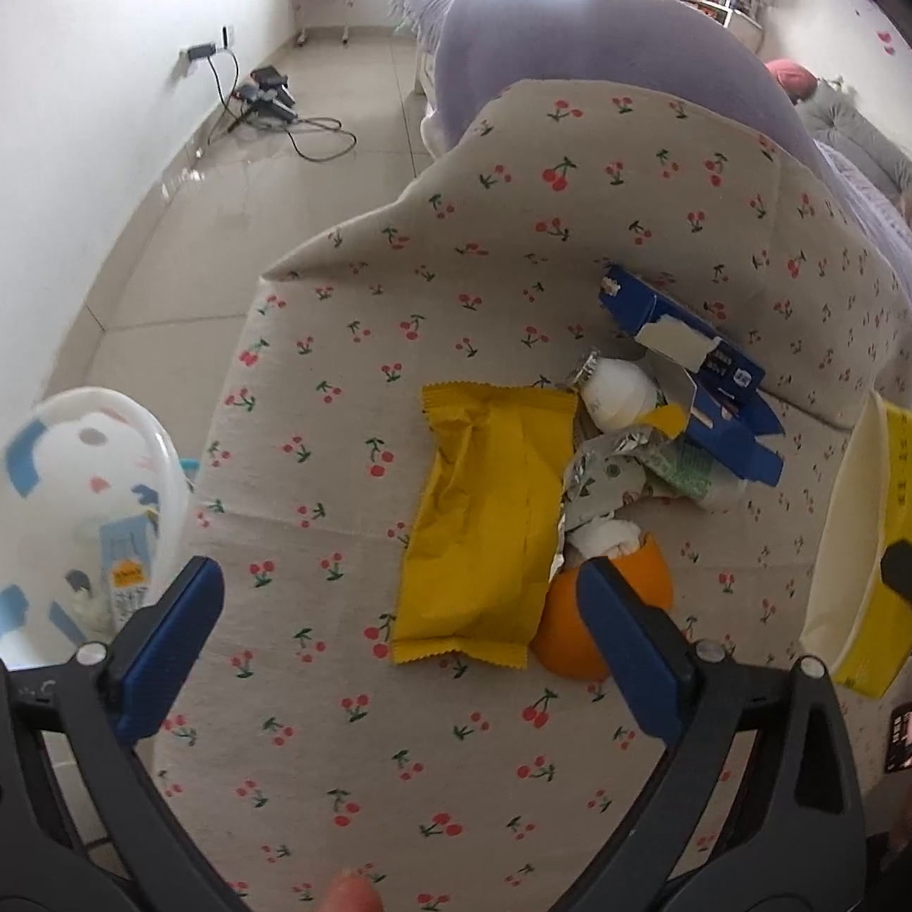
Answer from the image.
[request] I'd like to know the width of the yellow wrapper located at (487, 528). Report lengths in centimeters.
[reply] 6.0cm
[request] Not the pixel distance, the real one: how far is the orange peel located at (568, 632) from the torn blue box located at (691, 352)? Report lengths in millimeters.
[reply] 137mm
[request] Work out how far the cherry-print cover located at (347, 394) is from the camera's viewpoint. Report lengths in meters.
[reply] 0.209m
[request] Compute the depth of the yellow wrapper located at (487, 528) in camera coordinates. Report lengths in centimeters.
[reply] 16.6cm
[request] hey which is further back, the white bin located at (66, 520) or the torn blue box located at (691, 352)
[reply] The white bin
